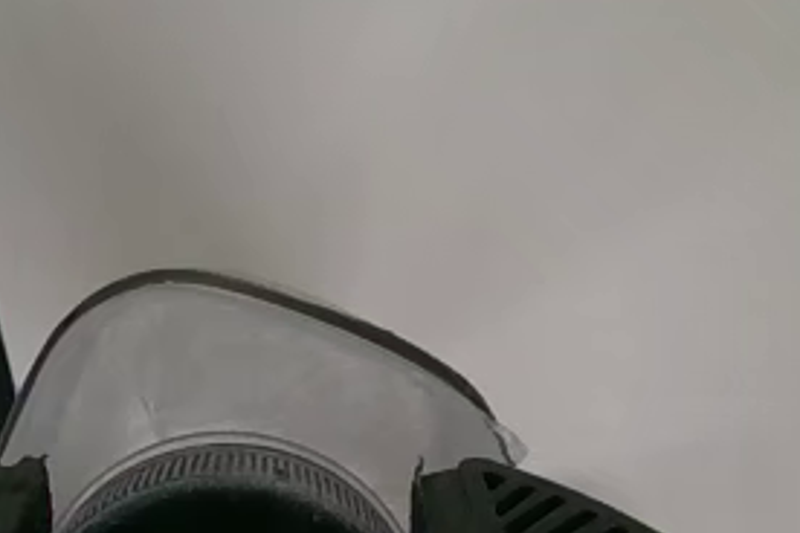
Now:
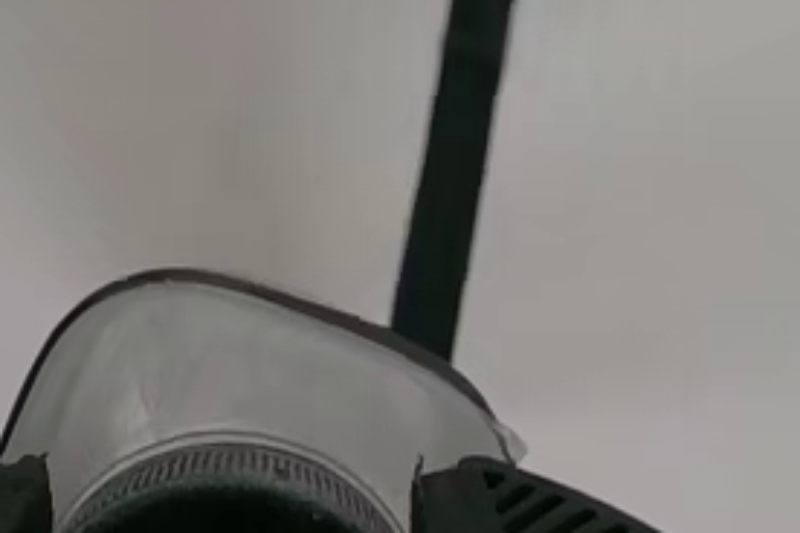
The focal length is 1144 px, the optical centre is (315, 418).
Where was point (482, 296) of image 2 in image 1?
[13, 308]
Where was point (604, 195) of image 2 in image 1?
[88, 156]
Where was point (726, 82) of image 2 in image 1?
out of view
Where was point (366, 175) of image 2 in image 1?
out of view
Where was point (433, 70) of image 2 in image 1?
out of view
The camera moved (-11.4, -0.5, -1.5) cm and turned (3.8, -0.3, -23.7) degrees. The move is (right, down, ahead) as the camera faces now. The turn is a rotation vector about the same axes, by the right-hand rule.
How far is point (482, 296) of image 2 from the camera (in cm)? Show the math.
In image 1: (13, 308)
Lens distortion: small
Without the rotation = (13, 308) rotated by (-3.8, 0.3, 23.7) degrees = (75, 272)
Parallax in x = 75 - 482 = -407 px
Pixels from centre = 75 - 315 = -240 px
Depth = (focal length * move right - pixels from centre * move ahead) / parallax = (1144 * (-11.4) - (-240) * (-1.5)) / (-407) = (-13041.6 - 360) / (-407) = -13401.6 / (-407) = 32.9 cm
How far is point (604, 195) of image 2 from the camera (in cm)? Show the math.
In image 1: (88, 156)
Lens distortion: small
Without the rotation = (88, 156) rotated by (-3.8, 0.3, 23.7) degrees = (205, 166)
Parallax in x = 205 - 604 = -399 px
Pixels from centre = 205 - 315 = -110 px
Depth = (focal length * move right - pixels from centre * move ahead) / parallax = (1144 * (-11.4) - (-110) * (-1.5)) / (-399) = (-13041.6 - 165) / (-399) = -13206.6 / (-399) = 33.1 cm
